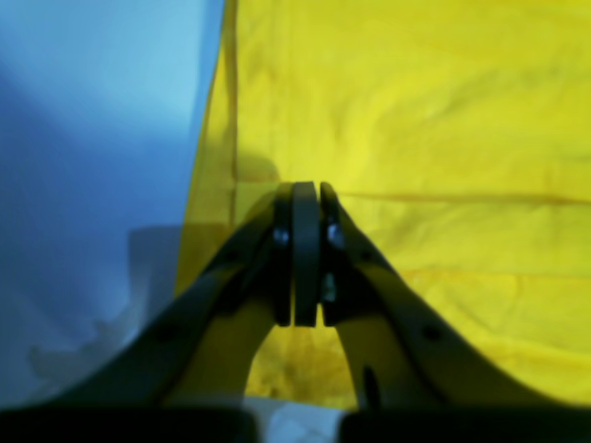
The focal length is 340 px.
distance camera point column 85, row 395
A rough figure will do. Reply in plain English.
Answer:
5 cm.
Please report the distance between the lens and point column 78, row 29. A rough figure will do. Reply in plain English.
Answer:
It's about 16 cm away.
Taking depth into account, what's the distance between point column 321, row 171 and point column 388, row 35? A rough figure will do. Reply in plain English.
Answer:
They're about 6 cm apart.
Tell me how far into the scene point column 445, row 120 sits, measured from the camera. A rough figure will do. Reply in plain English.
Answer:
It's 14 cm away.
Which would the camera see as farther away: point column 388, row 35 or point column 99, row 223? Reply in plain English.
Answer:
It's point column 99, row 223.
